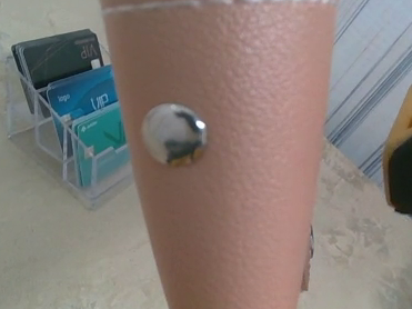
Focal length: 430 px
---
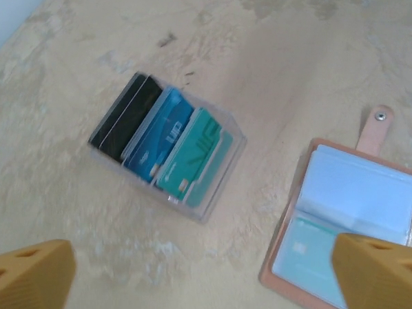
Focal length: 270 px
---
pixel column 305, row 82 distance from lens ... 0.327 m
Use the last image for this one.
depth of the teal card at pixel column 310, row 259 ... 0.242 m
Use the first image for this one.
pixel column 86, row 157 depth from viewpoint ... 0.348 m
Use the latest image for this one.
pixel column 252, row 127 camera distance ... 0.311 m
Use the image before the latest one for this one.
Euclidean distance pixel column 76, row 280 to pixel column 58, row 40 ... 0.196 m
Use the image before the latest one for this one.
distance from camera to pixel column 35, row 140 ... 0.383 m
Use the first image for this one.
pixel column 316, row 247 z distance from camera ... 0.469 m
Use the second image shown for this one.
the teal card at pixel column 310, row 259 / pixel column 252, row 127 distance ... 0.147 m
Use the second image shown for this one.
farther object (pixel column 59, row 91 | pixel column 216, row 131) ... Pixel column 59, row 91
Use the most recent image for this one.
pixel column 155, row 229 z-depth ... 0.278 m
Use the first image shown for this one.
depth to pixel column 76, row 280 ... 0.307 m
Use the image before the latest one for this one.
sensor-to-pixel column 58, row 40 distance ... 0.371 m
